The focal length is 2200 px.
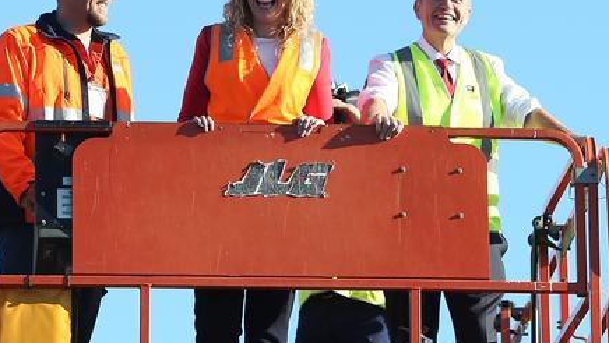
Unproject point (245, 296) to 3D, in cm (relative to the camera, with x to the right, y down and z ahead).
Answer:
(-31, 65, 1152)

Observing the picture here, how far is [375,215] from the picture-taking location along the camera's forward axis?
11.3m

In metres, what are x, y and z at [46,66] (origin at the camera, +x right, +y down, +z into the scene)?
(-1.42, -0.58, 12.05)

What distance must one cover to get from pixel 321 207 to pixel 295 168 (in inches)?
9.5

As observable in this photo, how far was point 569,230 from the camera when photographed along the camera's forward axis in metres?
12.4

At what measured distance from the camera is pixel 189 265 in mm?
11167

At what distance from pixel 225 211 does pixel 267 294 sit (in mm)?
541

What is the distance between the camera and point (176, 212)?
1122 cm

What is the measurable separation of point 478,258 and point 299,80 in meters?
1.40

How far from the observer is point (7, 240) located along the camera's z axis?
463 inches

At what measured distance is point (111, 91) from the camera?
40.3 ft

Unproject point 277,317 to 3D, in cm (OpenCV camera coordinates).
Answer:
(-14, 76, 1144)

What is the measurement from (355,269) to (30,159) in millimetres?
1891

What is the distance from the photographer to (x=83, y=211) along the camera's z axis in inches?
441

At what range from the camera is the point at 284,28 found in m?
11.9

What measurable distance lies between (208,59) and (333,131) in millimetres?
927

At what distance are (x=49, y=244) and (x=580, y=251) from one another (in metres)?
2.76

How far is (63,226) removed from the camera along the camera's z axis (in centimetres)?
1130
